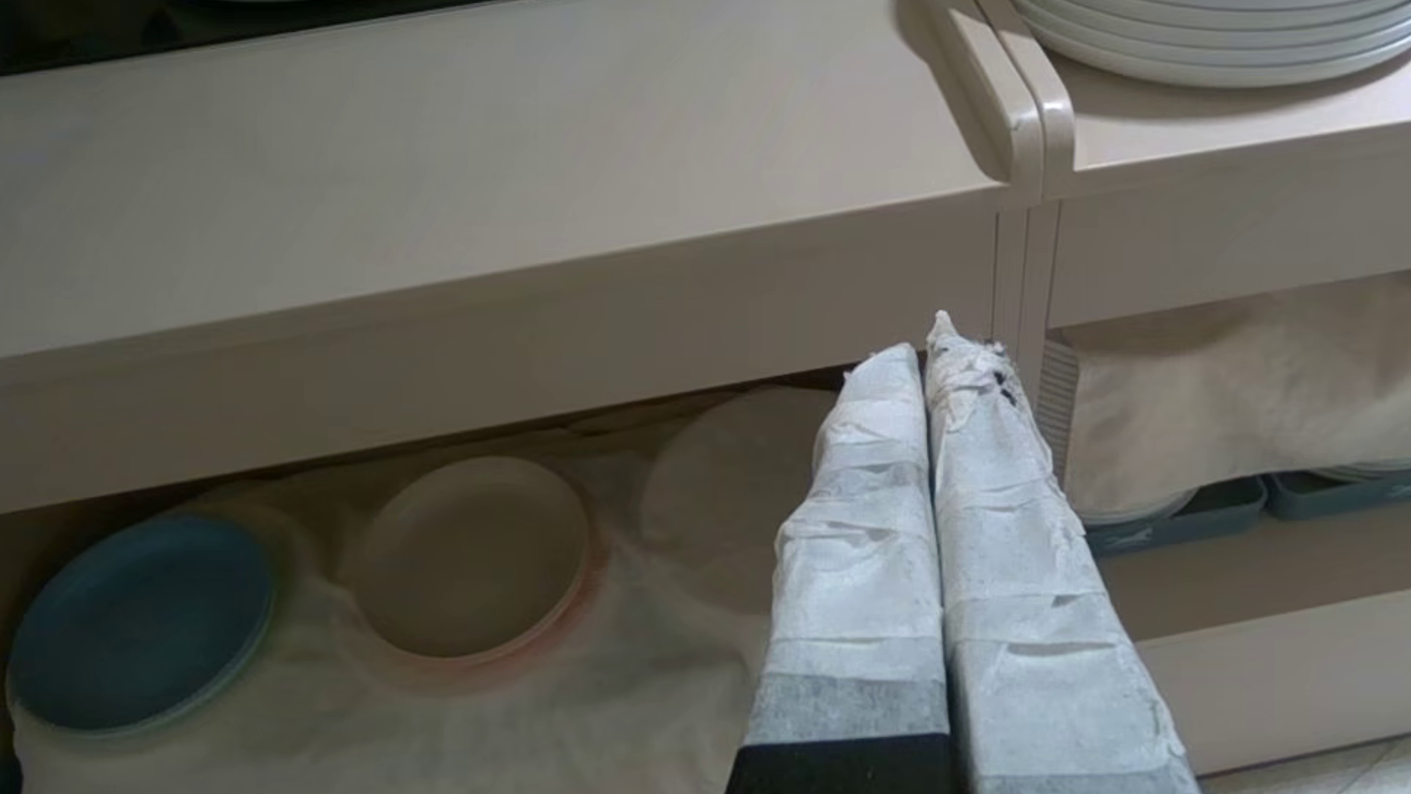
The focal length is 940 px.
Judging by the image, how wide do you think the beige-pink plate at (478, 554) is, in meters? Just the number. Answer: 0.191
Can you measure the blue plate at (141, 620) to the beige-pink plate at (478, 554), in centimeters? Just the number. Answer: 28.4
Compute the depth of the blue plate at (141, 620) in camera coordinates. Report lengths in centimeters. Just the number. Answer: 78.0
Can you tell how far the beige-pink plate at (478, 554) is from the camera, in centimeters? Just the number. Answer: 80.2
